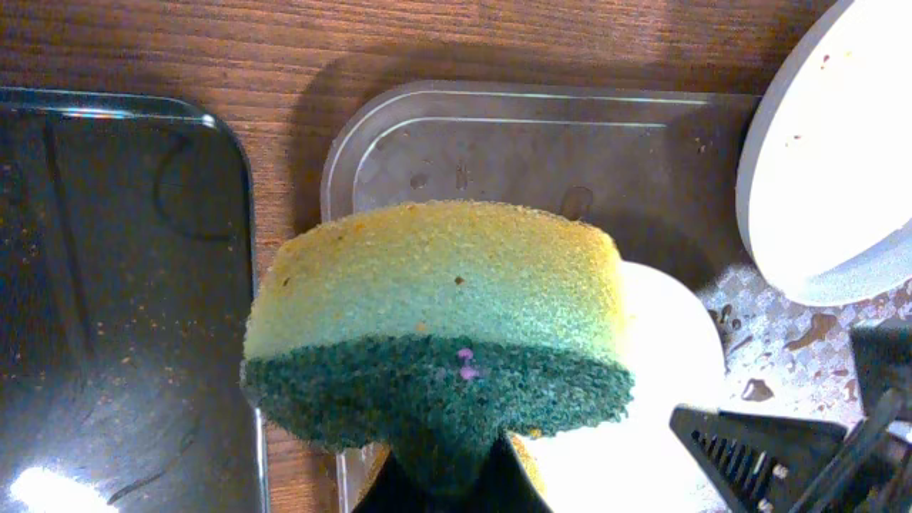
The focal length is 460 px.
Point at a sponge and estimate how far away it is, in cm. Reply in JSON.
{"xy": [435, 339], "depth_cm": 6.1}
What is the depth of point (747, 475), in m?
0.251
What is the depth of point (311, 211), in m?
0.203
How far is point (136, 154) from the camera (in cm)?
18.0
